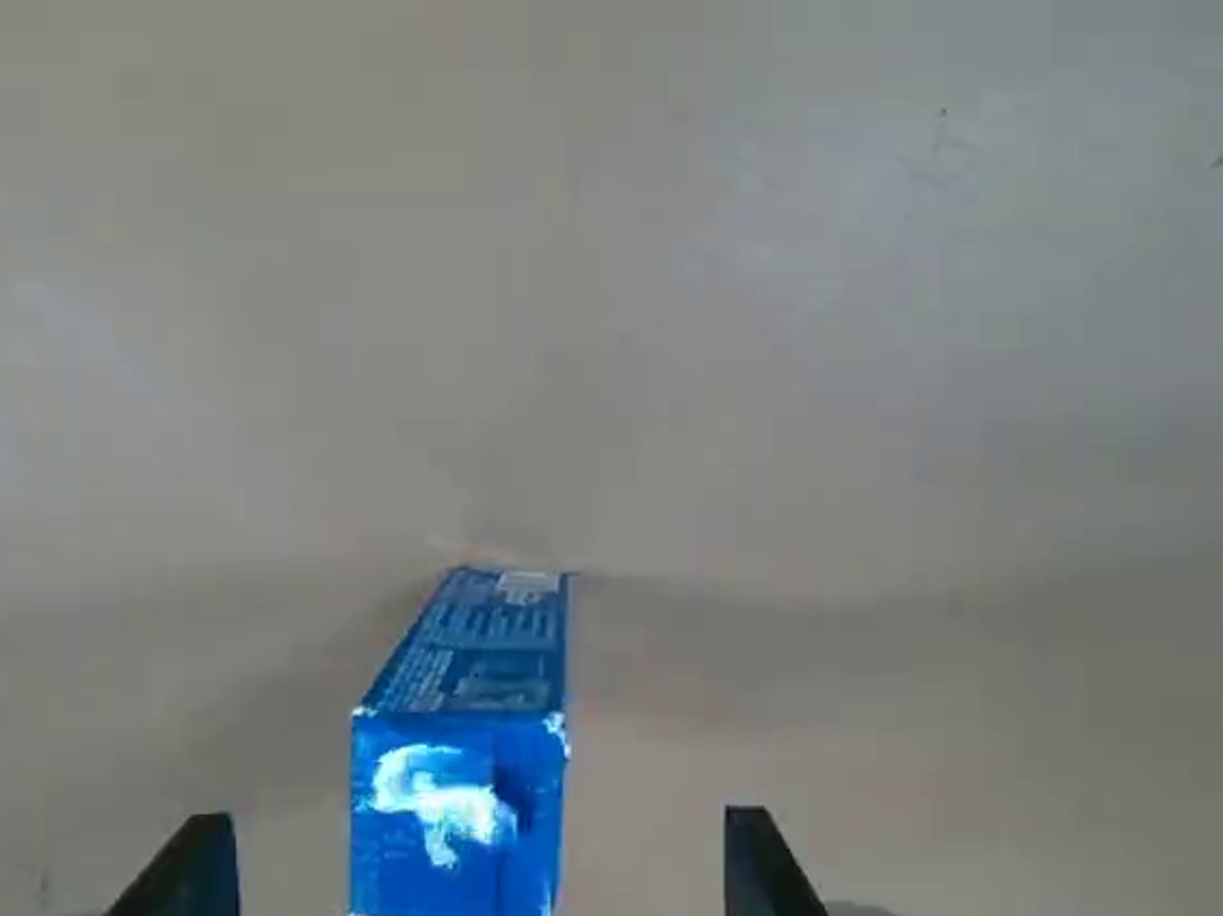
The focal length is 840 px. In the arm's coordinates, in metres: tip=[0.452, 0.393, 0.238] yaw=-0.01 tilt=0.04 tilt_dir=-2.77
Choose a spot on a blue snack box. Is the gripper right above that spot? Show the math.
Blue snack box: pixel (464, 756)
Going straight down, the gripper lands at: (514, 681)
Offset right in the picture ≈ -0.012 m
Offset up in the picture ≈ -0.013 m
Picture right, in the arm's axes = (cos(yaw), sin(yaw)) = (cos(-0.01), sin(-0.01)) = (1.000, -0.010)
Picture up, in the arm's axes = (-sin(yaw), cos(yaw)) = (0.010, 1.000)
Move = offset right × picture right + offset up × picture up = -0.012 × (1.000, -0.010) + (-0.013) × (0.010, 1.000) = (-0.012, -0.013) m
New position = tip + move = (0.452, 0.393) + (-0.012, -0.013) = (0.440, 0.380) m
Length of the move = √((-0.012)² + (-0.013)²) = 0.018 m
Lined up (within 0.02 m)? 0.018 < 0.02, so yes
